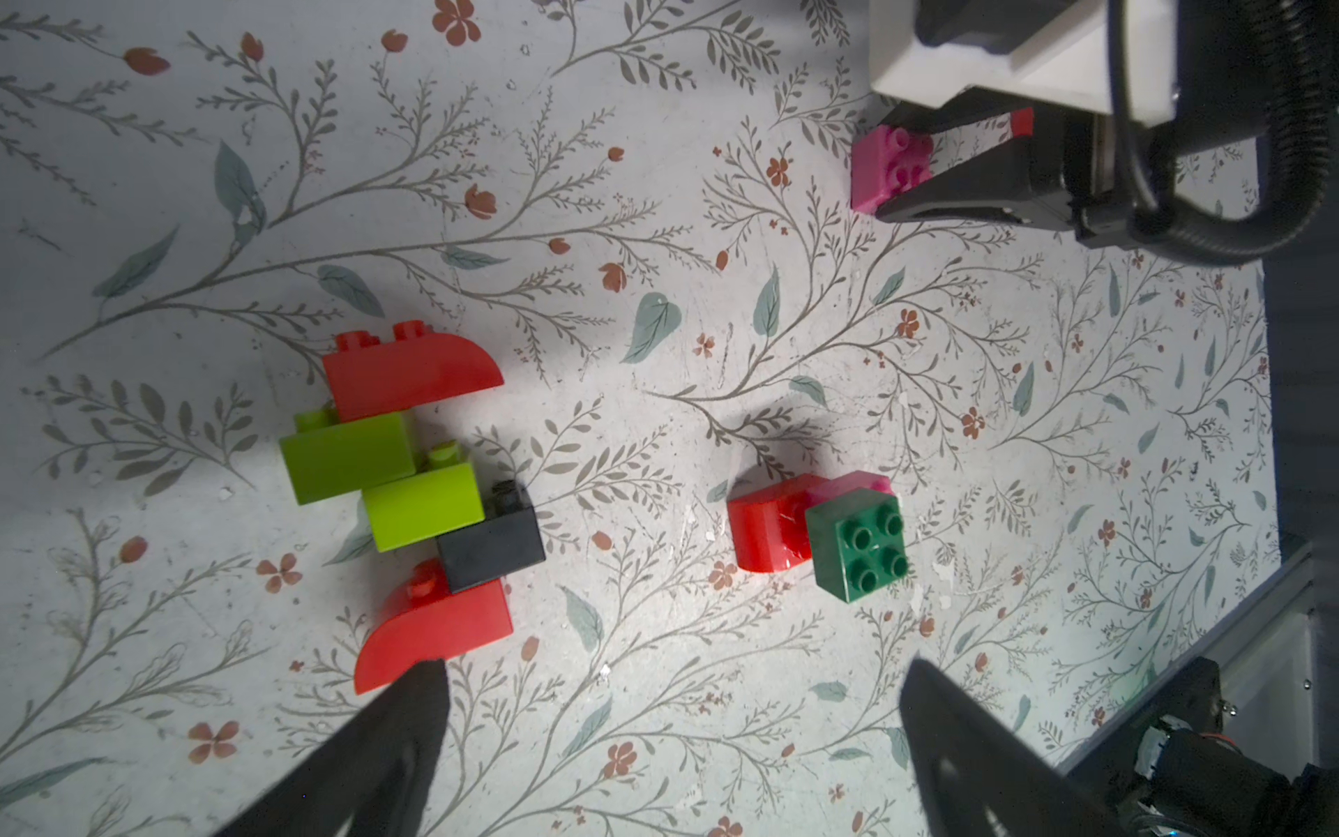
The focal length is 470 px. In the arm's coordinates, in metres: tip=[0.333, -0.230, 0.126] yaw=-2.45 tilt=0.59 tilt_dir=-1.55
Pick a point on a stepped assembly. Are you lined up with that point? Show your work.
Stepped assembly: pixel (413, 507)
Going straight down, the gripper lands at: (569, 541)
Offset right in the picture: about -0.054 m
Offset up in the picture: about 0.023 m
Picture right, in the arm's axes = (cos(yaw), sin(yaw)) = (cos(-2.45), sin(-2.45)) = (-0.770, -0.638)
Picture up, in the arm's axes = (-sin(yaw), cos(yaw)) = (0.638, -0.770)
Move = offset right * picture right + offset up * picture up = -0.054 * (-0.770, -0.638) + 0.023 * (0.638, -0.770) = (0.056, 0.017) m
Target = tip + move = (0.333, -0.230) + (0.056, 0.017) = (0.389, -0.213) m
Length of the move = sqrt(0.056^2 + 0.017^2) = 0.059 m
Lined up (within 0.02 m)? 0.059 >= 0.02, so no
